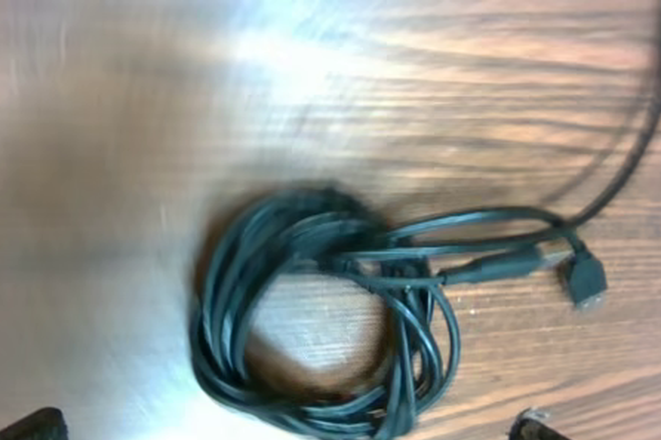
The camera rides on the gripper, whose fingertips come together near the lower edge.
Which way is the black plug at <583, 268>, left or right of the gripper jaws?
Right
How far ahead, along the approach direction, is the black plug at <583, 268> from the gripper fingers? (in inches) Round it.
5 inches
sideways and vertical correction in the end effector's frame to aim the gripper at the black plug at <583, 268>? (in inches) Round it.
Right 5 inches; down 1 inch
